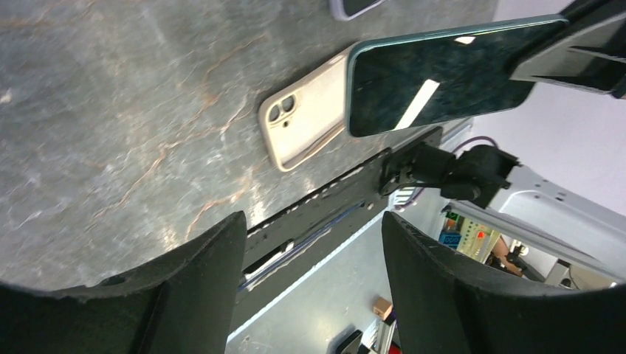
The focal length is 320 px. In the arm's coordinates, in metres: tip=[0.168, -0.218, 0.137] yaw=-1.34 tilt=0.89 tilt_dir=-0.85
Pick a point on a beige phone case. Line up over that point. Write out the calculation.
Beige phone case: at (305, 125)
Where the gripper would land: (180, 144)
Gap right in the picture ≈ 0.121 m
Gap up in the picture ≈ -0.017 m, after correcting for the viewing angle (in raw pixels, the point is above the landing spot)
Picture right, in the arm's axes = (cos(yaw), sin(yaw)) = (cos(-1.34), sin(-1.34)) = (0.229, -0.973)
Picture up, in the arm's axes = (-sin(yaw), cos(yaw)) = (0.973, 0.229)
Move = gap right × picture right + gap up × picture up = 0.121 × (0.229, -0.973) + (-0.017) × (0.973, 0.229) = (0.011, -0.122) m
Target = tip + move = (0.168, -0.218) + (0.011, -0.122) = (0.179, -0.340) m
Distance to move = √(0.011² + (-0.122)²) = 0.122 m
Lined up to begin with (within 0.02 m)? 0.122 ≥ 0.02, so no
